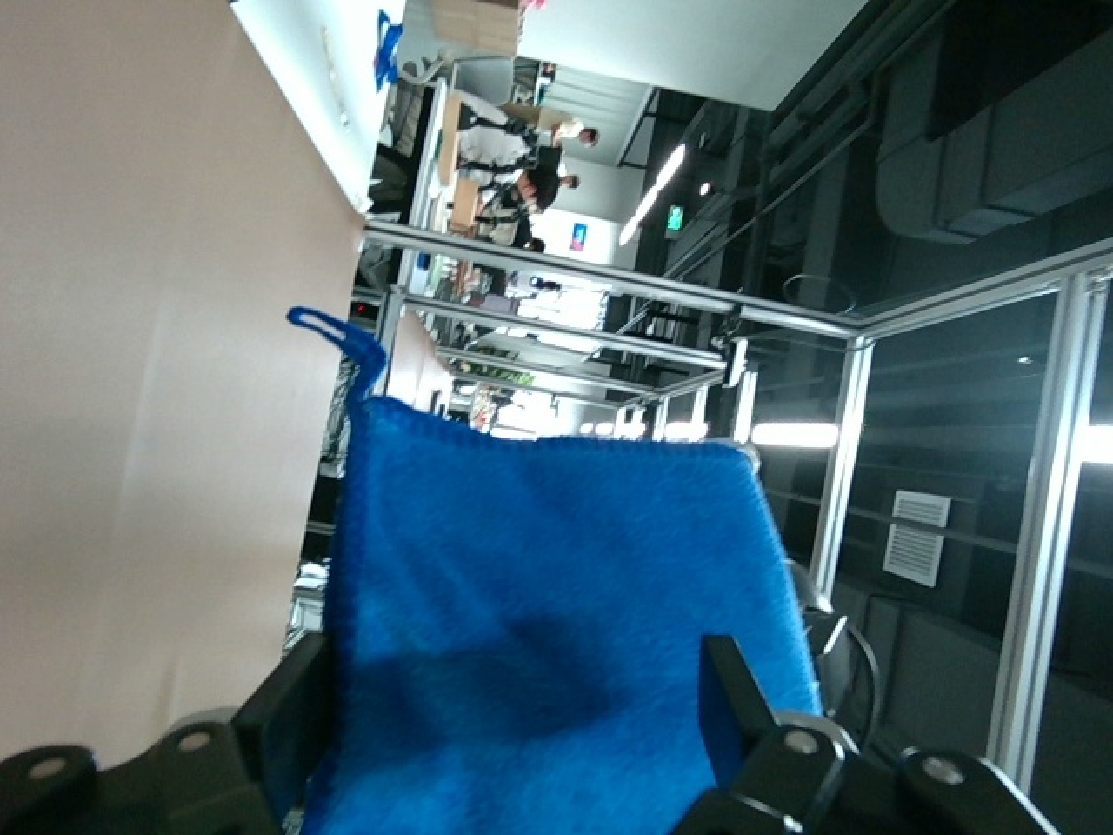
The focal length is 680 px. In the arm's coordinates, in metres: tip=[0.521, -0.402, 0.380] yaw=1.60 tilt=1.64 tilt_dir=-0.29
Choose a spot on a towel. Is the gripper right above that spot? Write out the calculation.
Towel: pixel (527, 590)
Spot straight below the gripper: (519, 679)
Gap right in the image ≈ 0.023 m
Gap up in the image ≈ -0.006 m, ignoring height (the point only appears above the landing spot because of the viewpoint)
Image right, in the arm's axes = (cos(yaw), sin(yaw)) = (cos(1.60), sin(1.60)) = (-0.029, 1.000)
Image up, in the arm's axes = (-sin(yaw), cos(yaw)) = (-1.000, -0.029)
Move = gap right * image right + gap up * image up = 0.023 * (-0.029, 1.000) + (-0.006) * (-1.000, -0.029) = (0.005, 0.023) m
New position = tip + move = (0.521, -0.402) + (0.005, 0.023) = (0.526, -0.379) m
Length of the move = sqrt(0.005^2 + 0.023^2) = 0.024 m
Lined up (within 0.02 m)? 0.024 >= 0.02, so no
